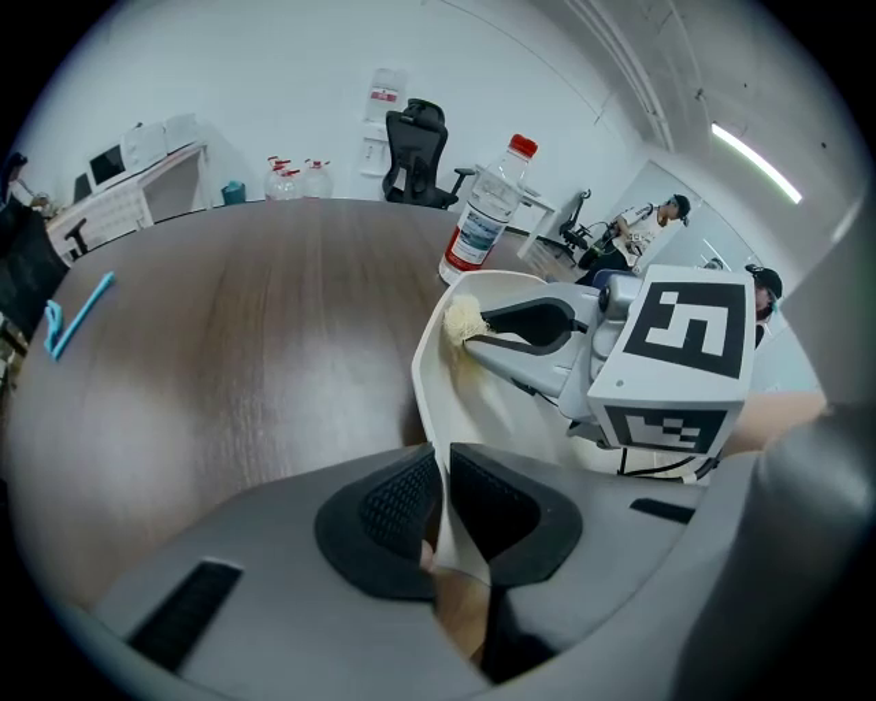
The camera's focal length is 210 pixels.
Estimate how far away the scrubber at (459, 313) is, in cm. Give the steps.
Physical size ≈ 3.7 cm
Opposite edges: (453, 298), (469, 337)
Apparent size = √((469 − 453)² + (337 − 298)²) = 42 px
Depth = focal length × physical size / apparent size = 210 × 3.7 / 42 = 18.5 cm
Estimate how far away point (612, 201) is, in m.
3.022
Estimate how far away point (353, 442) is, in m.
0.163
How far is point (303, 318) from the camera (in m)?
0.210
